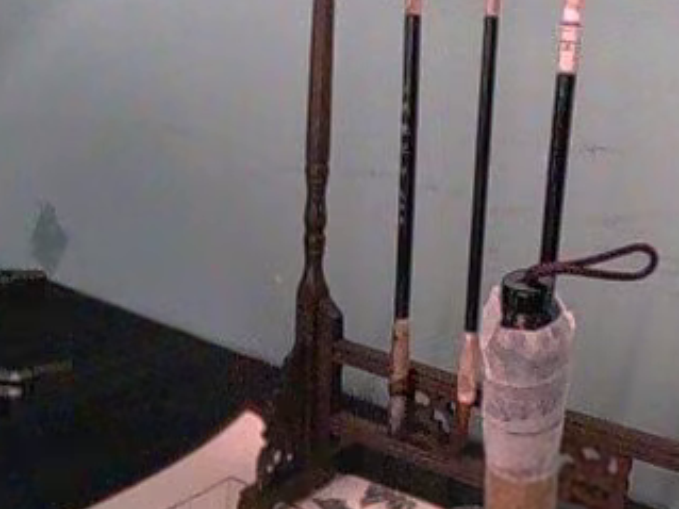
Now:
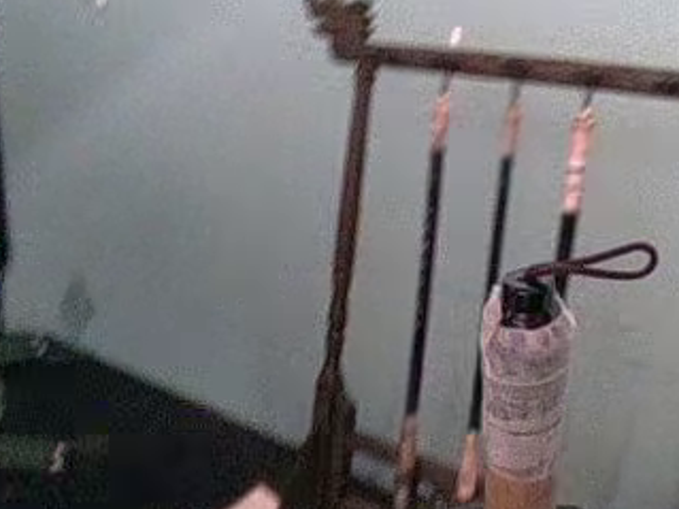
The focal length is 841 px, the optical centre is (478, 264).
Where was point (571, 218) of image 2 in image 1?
[568, 79]
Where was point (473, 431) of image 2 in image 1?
[471, 332]
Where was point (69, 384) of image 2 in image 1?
[45, 317]
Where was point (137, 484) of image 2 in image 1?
[118, 413]
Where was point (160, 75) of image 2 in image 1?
out of view
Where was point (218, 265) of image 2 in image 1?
[190, 179]
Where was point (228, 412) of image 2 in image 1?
[214, 335]
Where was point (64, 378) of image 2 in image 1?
[40, 310]
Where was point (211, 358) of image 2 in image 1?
[192, 280]
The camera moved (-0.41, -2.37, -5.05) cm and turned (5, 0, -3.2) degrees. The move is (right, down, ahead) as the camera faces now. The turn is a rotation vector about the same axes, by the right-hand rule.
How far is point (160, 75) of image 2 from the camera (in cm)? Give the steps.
In image 1: out of view, so can't triangulate
Depth ≈ 79.0 cm
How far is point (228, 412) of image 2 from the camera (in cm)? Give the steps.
In image 1: (214, 335)
Lens distortion: small
With the camera's turn undone = (214, 335) rotated by (-5, 0, 3.2) degrees = (206, 395)
Disparity in x = 206 - 228 = -22 px
Pixels from centre = 206 - 478 = -272 px
Depth = (focal length * move right - pixels from centre * move ahead) / disparity = (841 * (-0.41) - (-272) * (-5.05)) / (-22) = (-344.81 - 1373.6) / (-22) = -1718.41 / (-22) = 78.1 cm
